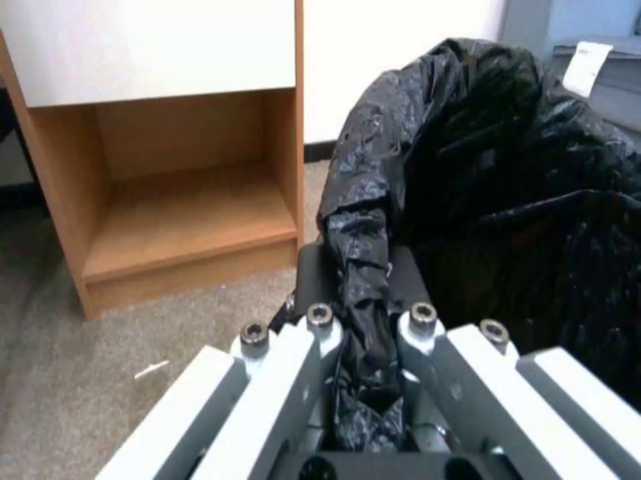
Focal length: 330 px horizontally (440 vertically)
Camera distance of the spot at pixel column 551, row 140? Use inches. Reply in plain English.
The camera is separated from the spot at pixel column 551, row 140 by 7.1 in.
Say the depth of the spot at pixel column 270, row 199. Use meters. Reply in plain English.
The camera sees the spot at pixel column 270, row 199 at a depth of 0.707 m.
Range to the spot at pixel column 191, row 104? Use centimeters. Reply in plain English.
The depth of the spot at pixel column 191, row 104 is 75.4 cm.
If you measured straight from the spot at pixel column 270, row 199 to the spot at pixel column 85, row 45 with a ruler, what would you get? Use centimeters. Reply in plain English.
Straight-line distance, the spot at pixel column 270, row 199 to the spot at pixel column 85, row 45: 37.3 cm.
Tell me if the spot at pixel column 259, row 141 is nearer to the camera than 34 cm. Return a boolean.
false
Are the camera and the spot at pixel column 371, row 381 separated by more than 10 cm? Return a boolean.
false
